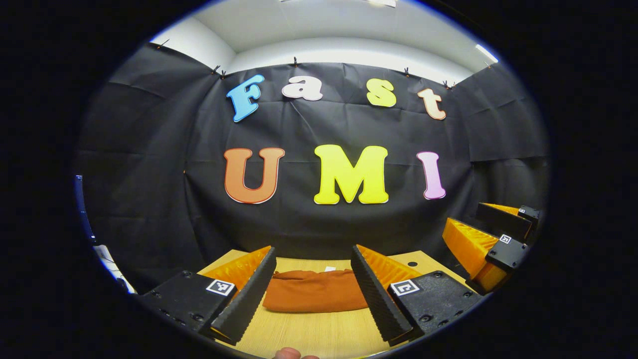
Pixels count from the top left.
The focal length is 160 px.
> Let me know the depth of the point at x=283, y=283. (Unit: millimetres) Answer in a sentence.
That's 475 mm.
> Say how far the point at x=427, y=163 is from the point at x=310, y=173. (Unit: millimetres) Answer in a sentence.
The distance is about 645 mm.
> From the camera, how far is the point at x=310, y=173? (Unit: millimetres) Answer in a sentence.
It's about 718 mm away.
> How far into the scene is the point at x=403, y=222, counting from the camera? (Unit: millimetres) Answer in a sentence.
The point at x=403, y=222 sits about 710 mm away.
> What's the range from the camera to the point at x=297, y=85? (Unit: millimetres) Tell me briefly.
Looks like 743 mm.
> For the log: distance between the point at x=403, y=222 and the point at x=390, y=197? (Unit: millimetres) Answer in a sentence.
I get 178 mm.
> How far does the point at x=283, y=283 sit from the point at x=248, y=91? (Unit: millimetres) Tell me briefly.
About 1095 mm apart.
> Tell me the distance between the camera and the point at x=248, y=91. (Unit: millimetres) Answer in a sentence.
The camera is 725 mm from the point at x=248, y=91.
